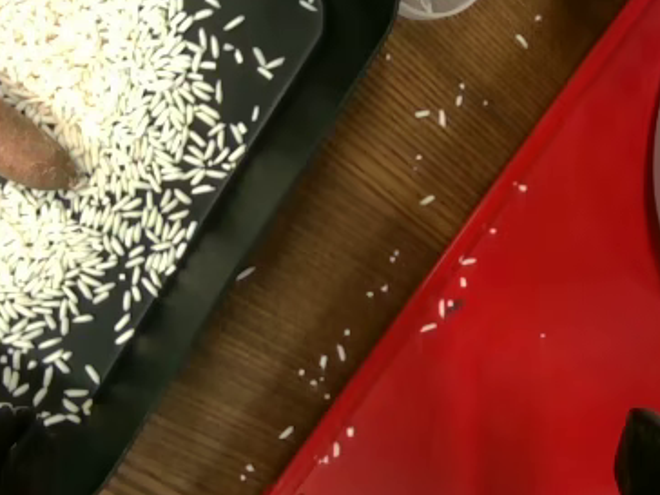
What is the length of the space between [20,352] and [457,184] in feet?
0.51

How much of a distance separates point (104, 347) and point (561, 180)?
172 mm

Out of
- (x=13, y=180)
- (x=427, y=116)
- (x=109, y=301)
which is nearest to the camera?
(x=13, y=180)

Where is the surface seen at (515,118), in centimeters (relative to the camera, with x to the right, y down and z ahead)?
(6.8, -4.8, 21.5)

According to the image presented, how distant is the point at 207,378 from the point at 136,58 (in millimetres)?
105

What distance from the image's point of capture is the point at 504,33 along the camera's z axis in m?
0.21

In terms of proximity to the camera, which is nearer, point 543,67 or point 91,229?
point 91,229

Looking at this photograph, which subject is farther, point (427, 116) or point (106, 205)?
point (427, 116)

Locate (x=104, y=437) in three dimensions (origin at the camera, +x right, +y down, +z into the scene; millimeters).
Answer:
(-66, 55, 172)

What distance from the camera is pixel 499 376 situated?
22.8 cm

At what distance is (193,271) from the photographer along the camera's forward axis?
18.3cm

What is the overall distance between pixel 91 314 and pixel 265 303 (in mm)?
55

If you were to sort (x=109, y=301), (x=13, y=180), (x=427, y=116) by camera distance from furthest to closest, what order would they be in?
(x=427, y=116)
(x=109, y=301)
(x=13, y=180)

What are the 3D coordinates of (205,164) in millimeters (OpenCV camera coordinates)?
(-39, -26, 185)

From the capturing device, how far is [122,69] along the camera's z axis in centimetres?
17.3

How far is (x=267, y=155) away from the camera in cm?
18.2

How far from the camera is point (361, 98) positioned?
199mm

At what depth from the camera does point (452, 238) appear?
0.708 ft

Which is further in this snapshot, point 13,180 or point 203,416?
point 203,416

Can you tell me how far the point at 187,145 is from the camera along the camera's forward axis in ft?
0.60

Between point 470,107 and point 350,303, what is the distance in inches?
3.23

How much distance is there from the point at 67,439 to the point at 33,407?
15 millimetres

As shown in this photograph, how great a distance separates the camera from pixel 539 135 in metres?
0.22
